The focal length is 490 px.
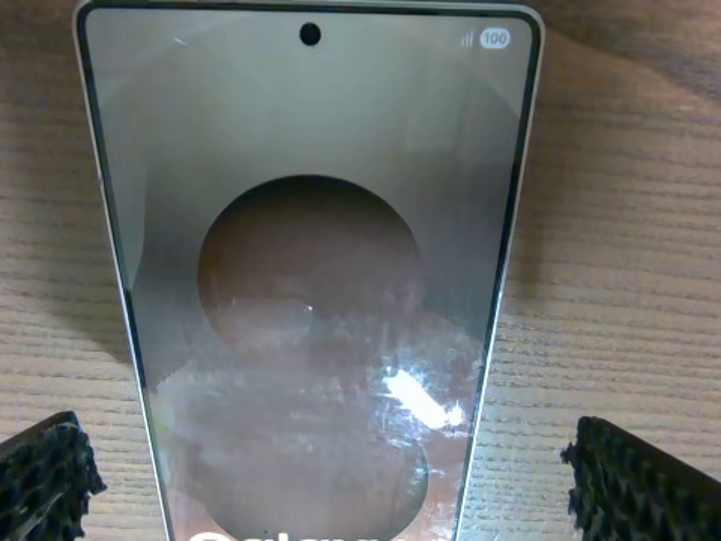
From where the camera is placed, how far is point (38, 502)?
0.076m

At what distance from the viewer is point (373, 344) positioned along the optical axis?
0.106 metres

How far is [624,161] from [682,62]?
20 millimetres

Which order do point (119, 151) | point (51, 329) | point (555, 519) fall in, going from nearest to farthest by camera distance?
point (119, 151)
point (51, 329)
point (555, 519)

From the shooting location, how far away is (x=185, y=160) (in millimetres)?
86

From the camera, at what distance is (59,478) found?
3.19 inches

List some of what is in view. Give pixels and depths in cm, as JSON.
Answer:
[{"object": "phone", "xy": [310, 286], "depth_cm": 9.8}]

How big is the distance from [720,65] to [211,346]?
116 millimetres

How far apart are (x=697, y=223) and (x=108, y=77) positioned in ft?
0.402

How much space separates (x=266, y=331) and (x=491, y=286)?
0.048 metres

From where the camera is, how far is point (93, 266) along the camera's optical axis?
0.337ft

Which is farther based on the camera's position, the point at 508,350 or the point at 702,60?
the point at 508,350

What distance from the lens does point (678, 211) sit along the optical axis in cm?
10.8

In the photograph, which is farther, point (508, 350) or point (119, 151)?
point (508, 350)

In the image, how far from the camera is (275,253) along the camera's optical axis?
9.5cm

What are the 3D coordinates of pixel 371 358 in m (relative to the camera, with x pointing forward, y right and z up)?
(0.107, 0.002, -0.019)

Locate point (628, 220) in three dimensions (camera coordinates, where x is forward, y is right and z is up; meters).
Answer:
(0.108, 0.059, 0.011)

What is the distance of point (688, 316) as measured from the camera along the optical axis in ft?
0.392
